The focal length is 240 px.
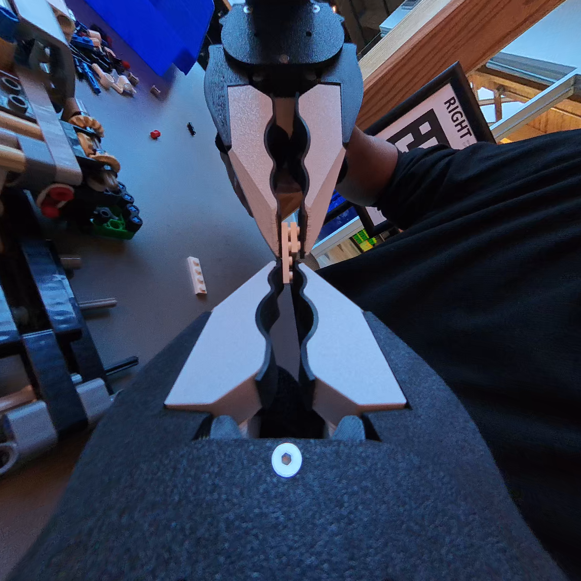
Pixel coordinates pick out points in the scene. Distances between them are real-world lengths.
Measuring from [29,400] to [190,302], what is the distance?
0.309 ft

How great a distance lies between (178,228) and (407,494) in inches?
8.31

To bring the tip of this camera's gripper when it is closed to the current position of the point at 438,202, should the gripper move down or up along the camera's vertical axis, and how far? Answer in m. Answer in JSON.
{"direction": "up", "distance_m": 0.103}

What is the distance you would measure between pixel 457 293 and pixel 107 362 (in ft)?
0.956

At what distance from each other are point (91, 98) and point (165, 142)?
6.2cm

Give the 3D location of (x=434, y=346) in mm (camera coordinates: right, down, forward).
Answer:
(141, 54, 239)

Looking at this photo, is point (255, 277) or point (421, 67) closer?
point (255, 277)

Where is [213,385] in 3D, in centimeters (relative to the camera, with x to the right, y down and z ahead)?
(-2.2, 2.7, 6.8)

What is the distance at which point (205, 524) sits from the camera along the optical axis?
41 mm

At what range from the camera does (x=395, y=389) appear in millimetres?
68

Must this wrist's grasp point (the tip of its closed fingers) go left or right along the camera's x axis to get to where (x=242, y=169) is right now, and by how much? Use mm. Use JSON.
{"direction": "left", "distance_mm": 26}

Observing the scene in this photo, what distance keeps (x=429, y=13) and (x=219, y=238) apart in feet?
2.707

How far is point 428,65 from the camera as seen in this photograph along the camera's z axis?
2.052ft

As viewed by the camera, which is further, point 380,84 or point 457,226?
point 380,84

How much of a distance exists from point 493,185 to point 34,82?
0.392m

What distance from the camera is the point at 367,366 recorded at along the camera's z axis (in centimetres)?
7.4

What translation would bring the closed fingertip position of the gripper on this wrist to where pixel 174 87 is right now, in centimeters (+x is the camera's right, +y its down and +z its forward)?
(-15.5, -25.6, 17.3)

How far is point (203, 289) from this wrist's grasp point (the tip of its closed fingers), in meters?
0.072

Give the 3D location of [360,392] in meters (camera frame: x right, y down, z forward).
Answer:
(0.019, 0.028, 0.067)

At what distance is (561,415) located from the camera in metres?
0.169

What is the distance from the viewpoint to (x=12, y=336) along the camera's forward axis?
0.258 ft

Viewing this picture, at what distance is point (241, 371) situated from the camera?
0.238 ft

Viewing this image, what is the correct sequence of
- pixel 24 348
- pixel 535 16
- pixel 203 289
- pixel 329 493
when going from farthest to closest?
pixel 535 16
pixel 203 289
pixel 24 348
pixel 329 493

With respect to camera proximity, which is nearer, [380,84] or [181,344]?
[181,344]

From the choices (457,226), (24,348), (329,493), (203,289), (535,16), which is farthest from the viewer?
(535,16)

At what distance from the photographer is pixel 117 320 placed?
12.8 centimetres

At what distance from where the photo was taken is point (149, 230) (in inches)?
6.85
